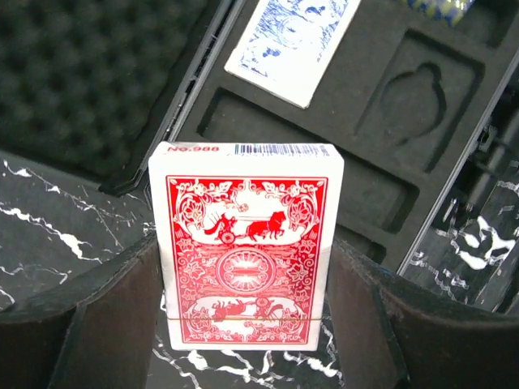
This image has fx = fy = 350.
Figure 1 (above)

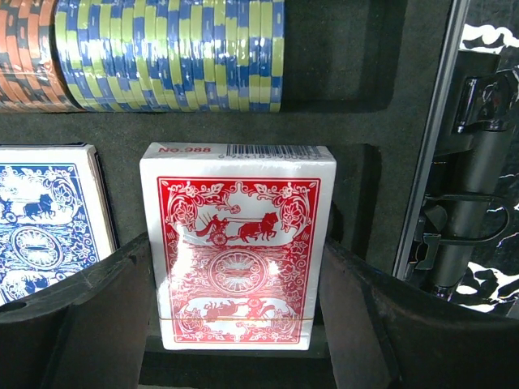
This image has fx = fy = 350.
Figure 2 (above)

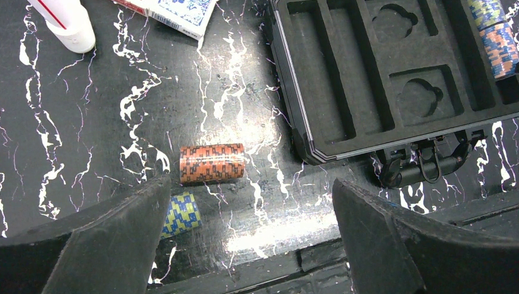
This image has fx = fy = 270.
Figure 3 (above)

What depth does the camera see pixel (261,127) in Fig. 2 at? About 12.6 cm
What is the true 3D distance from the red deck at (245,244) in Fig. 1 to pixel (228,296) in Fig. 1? About 2.5 cm
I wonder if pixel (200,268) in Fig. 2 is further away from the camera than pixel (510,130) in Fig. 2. No
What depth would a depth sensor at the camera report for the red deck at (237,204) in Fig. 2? About 11.9 cm
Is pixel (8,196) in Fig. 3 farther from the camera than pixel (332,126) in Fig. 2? Yes
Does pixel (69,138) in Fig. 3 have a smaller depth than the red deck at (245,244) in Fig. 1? No
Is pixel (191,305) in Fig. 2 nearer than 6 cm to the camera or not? No
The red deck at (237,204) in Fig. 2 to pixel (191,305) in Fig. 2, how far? About 4.9 cm
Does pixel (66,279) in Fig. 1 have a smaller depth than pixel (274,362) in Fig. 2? No
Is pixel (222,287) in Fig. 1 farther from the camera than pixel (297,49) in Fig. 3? No
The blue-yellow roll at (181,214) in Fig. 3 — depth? About 27.1 cm
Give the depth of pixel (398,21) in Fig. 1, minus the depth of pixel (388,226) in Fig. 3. 17.4 cm
